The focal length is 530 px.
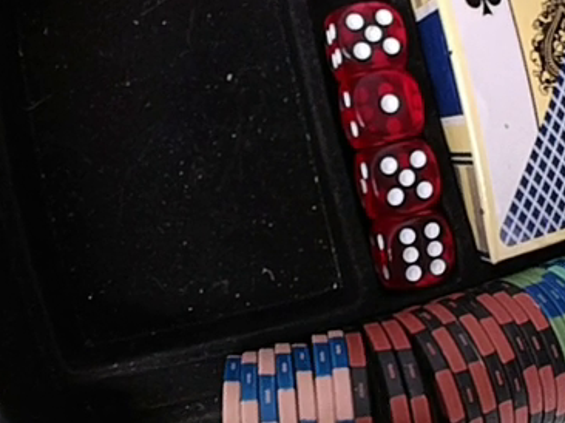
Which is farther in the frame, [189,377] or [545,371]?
[189,377]

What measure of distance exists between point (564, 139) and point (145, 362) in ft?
0.354

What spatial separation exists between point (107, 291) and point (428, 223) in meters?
0.076

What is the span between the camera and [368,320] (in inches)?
4.58

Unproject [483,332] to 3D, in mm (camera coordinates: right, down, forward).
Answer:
(39, 24, 96)

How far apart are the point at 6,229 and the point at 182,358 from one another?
49 millimetres

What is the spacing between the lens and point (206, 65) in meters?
0.121

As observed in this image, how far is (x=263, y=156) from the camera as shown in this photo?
12.3 centimetres

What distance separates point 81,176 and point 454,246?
0.088m

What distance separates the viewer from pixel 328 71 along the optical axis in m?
0.119

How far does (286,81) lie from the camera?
0.403 ft

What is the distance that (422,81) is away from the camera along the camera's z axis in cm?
11.7

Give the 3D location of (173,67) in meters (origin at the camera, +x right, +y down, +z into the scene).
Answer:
(-0.026, -0.034, 0.120)

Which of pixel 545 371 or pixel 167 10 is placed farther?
pixel 167 10

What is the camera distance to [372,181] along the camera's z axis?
0.112 m

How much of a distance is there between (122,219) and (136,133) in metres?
0.021

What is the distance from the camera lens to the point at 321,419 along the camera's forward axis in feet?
0.291

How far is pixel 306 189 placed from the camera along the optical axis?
0.124 metres

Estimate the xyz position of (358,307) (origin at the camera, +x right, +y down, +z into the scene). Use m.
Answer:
(0.017, 0.022, 0.116)

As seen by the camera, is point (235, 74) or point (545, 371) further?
point (235, 74)

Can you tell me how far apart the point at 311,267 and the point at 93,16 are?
81mm
